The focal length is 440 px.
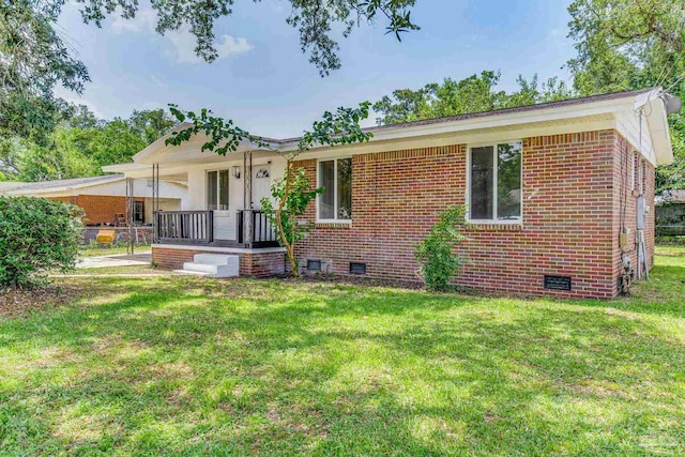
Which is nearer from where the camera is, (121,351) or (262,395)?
(262,395)

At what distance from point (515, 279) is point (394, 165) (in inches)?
130

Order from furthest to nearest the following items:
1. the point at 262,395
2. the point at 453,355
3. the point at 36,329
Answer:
the point at 36,329, the point at 453,355, the point at 262,395

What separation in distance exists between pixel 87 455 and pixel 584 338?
4.75 metres

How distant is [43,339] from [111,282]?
428 centimetres

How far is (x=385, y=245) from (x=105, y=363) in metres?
6.20

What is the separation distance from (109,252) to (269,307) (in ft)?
42.1

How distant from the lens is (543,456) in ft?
8.29

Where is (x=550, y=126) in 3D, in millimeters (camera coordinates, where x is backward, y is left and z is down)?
(-7344, -3478, -1699)

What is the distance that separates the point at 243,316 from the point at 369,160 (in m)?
4.92

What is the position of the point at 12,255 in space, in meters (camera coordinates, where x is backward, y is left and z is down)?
(-6.50, 4.88, 0.40)

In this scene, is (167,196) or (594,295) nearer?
(594,295)

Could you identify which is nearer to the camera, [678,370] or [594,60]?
[678,370]

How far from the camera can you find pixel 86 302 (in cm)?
666

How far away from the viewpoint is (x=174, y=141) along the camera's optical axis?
334 inches

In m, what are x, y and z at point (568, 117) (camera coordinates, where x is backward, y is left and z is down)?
(-6.76, -3.48, -1.71)

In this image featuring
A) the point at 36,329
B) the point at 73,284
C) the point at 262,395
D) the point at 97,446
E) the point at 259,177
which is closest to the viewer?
the point at 97,446

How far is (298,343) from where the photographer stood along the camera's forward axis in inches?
185

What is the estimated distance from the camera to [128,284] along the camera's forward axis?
8594 mm

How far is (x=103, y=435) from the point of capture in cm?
275

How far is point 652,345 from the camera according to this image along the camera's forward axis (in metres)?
4.64

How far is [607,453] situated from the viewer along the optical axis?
8.38 ft

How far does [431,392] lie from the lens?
338 cm
